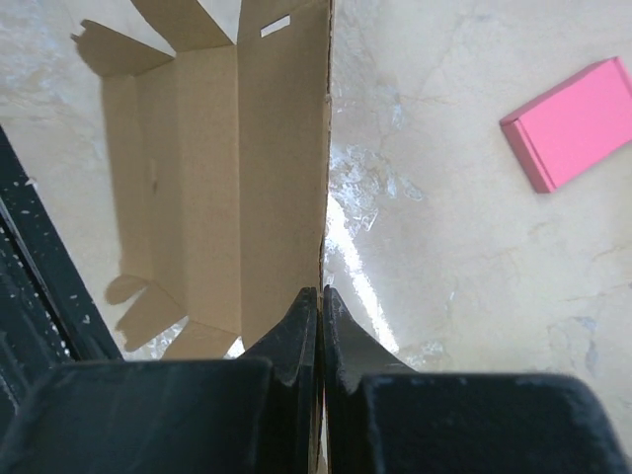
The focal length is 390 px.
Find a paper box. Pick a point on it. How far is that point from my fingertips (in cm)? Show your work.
Where the fingertips would meet: pixel (320, 289), depth ≈ 14.9 cm
Paper box: pixel (578, 122), depth ≈ 37.9 cm
Forward = object depth − fingertip depth = 37.9 − 14.9 = 23.0 cm
Right of the fingertips ≈ 25.2 cm
Down from the fingertips ≈ -13.6 cm
Total distance = √(forward² + right² + down²) = √(23.0² + 25.2² + (-13.6)²) = 36.7 cm
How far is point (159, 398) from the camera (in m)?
0.032
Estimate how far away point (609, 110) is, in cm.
38.1
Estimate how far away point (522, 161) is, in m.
0.394
